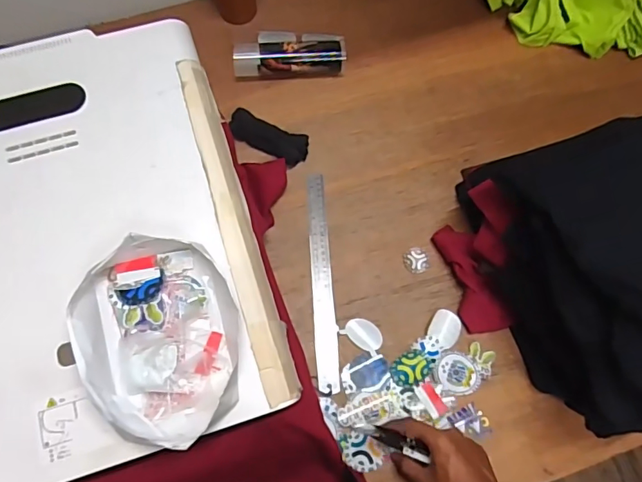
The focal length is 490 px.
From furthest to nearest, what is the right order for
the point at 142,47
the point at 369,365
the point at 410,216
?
the point at 410,216 > the point at 369,365 > the point at 142,47

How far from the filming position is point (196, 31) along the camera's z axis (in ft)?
2.69

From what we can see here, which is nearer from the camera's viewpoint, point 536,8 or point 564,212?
point 564,212

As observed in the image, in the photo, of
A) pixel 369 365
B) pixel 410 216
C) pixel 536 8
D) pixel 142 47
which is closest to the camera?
pixel 142 47

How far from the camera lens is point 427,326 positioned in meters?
0.69

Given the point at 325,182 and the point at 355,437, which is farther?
the point at 325,182

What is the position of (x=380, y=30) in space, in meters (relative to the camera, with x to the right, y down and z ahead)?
(0.104, -0.366, 0.849)

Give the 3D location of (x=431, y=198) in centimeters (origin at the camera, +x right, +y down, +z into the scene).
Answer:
(17.0, -6.5, 76.0)

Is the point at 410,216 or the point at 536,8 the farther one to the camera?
the point at 536,8

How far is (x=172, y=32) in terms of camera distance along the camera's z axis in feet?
2.04

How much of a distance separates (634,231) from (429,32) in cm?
49.8

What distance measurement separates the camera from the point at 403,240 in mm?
739

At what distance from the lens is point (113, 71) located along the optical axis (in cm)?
59.8

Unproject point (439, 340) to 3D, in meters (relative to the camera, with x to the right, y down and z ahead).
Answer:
(0.165, 0.139, 0.683)

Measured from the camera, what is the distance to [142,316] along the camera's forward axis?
501mm

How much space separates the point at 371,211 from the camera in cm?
74.9

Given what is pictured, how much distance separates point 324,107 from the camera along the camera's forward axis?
0.80m

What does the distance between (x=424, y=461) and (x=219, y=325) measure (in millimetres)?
308

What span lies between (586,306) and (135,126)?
1.842 feet

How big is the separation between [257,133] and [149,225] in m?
0.28

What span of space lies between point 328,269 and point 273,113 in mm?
275

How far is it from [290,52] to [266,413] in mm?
556

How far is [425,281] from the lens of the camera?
718mm
